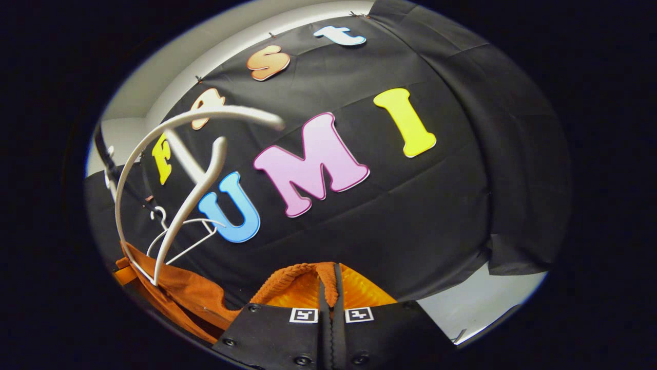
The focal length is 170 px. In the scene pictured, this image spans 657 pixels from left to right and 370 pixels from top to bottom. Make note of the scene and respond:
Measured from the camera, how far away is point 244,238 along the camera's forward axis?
61.7 cm

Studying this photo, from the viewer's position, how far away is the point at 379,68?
1.542 feet

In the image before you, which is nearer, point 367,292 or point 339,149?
point 367,292

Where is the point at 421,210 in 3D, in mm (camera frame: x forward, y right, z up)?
(544, 345, -91)

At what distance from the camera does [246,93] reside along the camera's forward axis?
1.713ft

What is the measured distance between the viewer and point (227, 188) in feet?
1.926

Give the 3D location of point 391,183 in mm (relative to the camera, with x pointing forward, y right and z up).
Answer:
(535, 213, 23)

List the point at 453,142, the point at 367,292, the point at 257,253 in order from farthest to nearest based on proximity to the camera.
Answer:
the point at 257,253
the point at 453,142
the point at 367,292

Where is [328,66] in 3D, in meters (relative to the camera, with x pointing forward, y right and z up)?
(0.485, -0.006, 0.557)

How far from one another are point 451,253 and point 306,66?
1.154 meters

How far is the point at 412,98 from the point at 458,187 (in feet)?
1.449

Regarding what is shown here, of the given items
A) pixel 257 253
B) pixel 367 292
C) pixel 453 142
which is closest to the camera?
pixel 367 292

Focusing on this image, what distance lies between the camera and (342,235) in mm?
575

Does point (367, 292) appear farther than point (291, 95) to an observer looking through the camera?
No

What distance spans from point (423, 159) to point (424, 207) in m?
0.203

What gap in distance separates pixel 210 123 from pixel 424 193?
0.967 meters

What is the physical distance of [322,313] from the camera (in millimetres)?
63

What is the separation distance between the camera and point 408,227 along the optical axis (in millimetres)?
556

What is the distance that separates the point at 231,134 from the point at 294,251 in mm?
603

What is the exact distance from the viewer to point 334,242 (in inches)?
22.90

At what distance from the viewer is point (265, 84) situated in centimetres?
51.3

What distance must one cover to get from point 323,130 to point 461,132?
1.893ft

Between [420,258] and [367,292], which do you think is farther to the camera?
[420,258]
